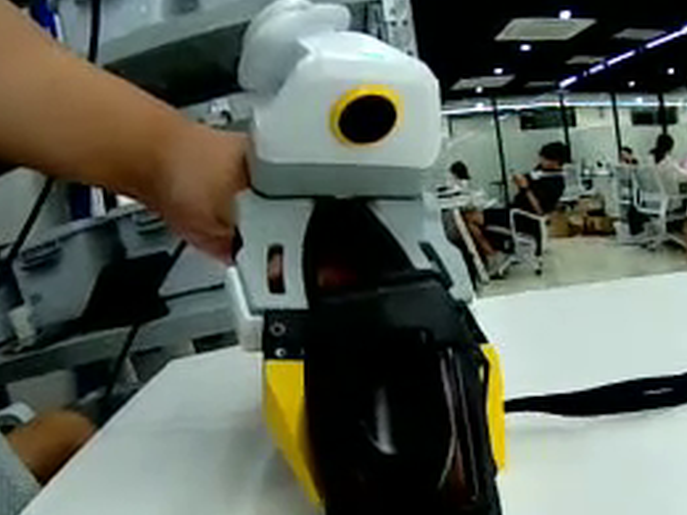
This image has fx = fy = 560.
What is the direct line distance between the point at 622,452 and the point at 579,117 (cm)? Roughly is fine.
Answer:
about 587 cm
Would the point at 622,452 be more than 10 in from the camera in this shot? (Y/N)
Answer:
N
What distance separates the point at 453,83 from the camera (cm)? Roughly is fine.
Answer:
about 573 cm
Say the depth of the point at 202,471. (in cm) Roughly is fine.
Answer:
about 25 cm
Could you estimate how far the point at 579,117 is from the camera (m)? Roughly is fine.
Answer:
about 5.36 m
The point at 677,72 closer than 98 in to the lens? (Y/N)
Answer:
N
